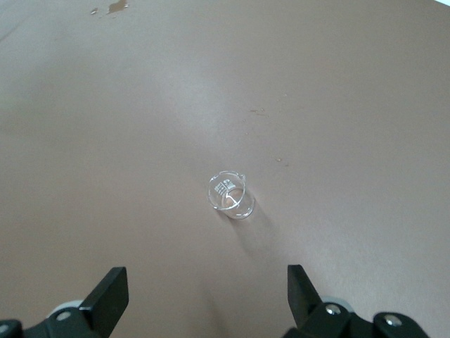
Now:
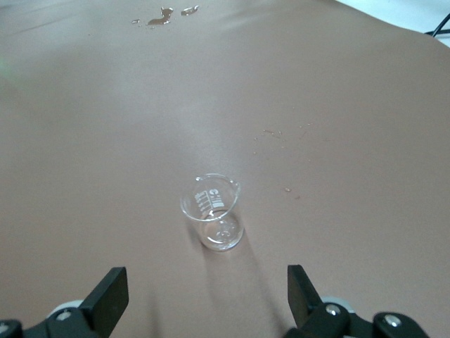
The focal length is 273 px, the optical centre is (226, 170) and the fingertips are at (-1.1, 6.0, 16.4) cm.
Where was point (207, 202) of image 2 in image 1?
[223, 188]
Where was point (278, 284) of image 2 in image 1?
[287, 231]
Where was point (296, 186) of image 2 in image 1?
[285, 156]
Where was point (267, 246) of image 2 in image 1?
[274, 207]
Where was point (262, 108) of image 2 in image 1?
[243, 89]
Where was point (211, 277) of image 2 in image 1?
[241, 238]
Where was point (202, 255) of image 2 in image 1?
[230, 225]
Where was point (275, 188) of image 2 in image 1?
[270, 162]
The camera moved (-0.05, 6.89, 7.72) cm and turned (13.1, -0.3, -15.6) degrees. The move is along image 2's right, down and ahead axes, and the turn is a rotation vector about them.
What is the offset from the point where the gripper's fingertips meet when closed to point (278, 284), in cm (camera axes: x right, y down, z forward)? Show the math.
Match in image 1: (287, 231)
Lens distortion: small
With the camera's turn undone = (287, 231) rotated by (-13.1, 0.3, 15.6) degrees = (265, 317)
Shift in y = 317 - 284 = 33 px
Pixels from centre = 317 - 170 = 147 px
Depth = (focal length * move down - pixels from centre * move ahead) / shift = (273 * 6.89 - 147 * 7.72) / 33 = (1880.97 - 1134.84) / 33 = 746.13 / 33 = 22.6 cm
Right of the camera = (x - centre x) * depth / focal length = (278 - 226) * 22.6 / 273 = 4.3 cm
Down from the camera = (y - centre y) * depth / focal length = (284 - 170) * 22.6 / 273 = 9.4 cm
Offset = (right, down, depth) - fingertips = (4.3, 9.4, 22.6) - (-1.1, 6.0, 16.4) = (5.4, 3.4, 6.2) cm
Between the fingers? no
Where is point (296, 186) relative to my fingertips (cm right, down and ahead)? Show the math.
Match in image 1: (285, 156)
Lens distortion: small
With the camera's turn undone = (285, 156) rotated by (-13.1, 0.3, 15.6) degrees = (281, 235)
Shift in y = 235 - 186 = 49 px
Pixels from centre = 235 - 170 = 65 px
Depth = (focal length * move down - pixels from centre * move ahead) / shift = (273 * 6.89 - 65 * 7.72) / 49 = (1880.97 - 501.8) / 49 = 1379.17 / 49 = 28.1 cm
Right of the camera = (x - centre x) * depth / focal length = (296 - 226) * 28.1 / 273 = 7.2 cm
Down from the camera = (y - centre y) * depth / focal length = (186 - 170) * 28.1 / 273 = 1.6 cm
Offset = (right, down, depth) - fingertips = (7.2, 1.6, 28.1) - (-1.1, 6.0, 16.4) = (8.3, -4.4, 11.7) cm
Between the fingers? no
